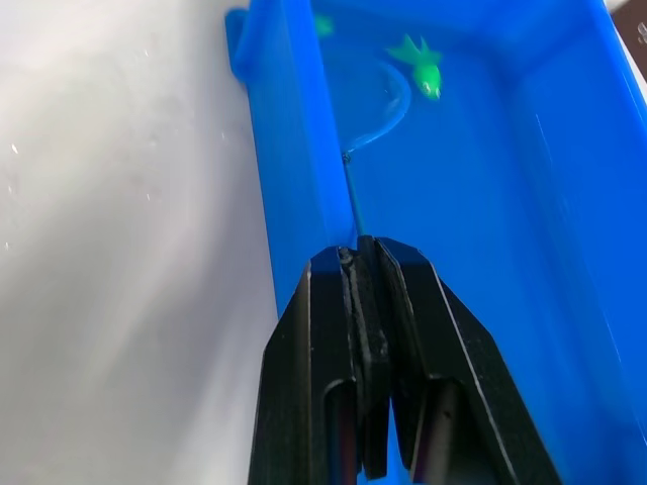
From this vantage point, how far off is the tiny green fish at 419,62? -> Maybe 0.233 m.
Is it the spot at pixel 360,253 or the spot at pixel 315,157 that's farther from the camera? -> It would be the spot at pixel 315,157.
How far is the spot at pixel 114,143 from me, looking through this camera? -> 0.171 m, roughly.
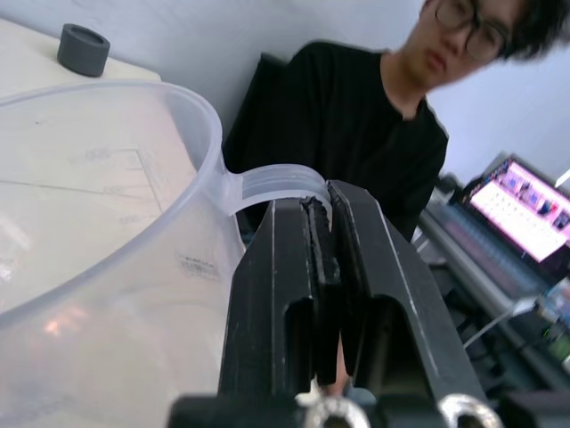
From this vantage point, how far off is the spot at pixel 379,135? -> Maybe 0.807 m.
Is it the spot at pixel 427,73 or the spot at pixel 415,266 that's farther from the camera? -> It would be the spot at pixel 427,73.
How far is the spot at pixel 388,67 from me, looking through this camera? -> 0.753 m, roughly.
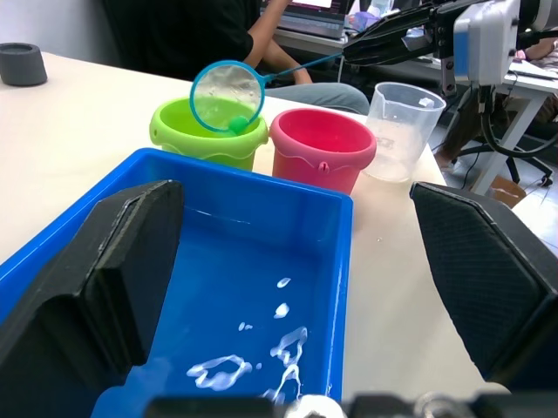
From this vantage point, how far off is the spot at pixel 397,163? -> Maybe 0.470 m.
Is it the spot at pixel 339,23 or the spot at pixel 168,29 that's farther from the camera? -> It would be the spot at pixel 339,23.
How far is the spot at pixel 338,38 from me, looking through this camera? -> 1.143 m, roughly.
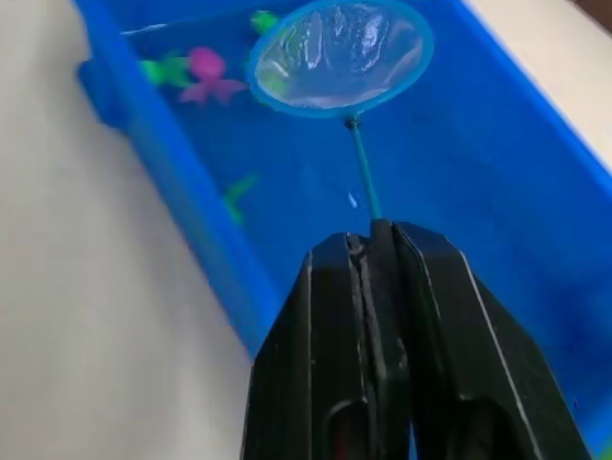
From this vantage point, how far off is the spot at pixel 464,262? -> Maybe 0.073 m.
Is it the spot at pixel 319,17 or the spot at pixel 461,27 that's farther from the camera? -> It would be the spot at pixel 461,27.
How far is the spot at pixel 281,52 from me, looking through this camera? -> 0.204 m, roughly.
